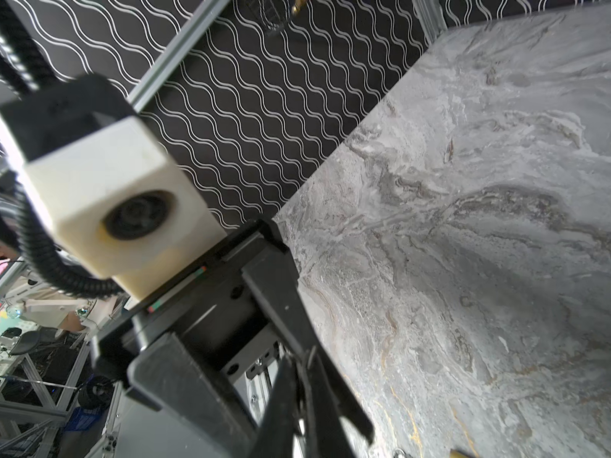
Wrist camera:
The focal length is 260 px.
The nearer to the camera, of the surface at (256,406) and the surface at (127,340), is the surface at (127,340).
The surface at (592,191) has a depth from the camera of 0.28 m.
The vector from the surface at (223,253) to the surface at (542,294) has a length of 0.31 m.
The distance from the camera to the surface at (542,294) is 0.26 m.
The surface at (539,171) and the surface at (399,441) sit about 0.34 m from each other.
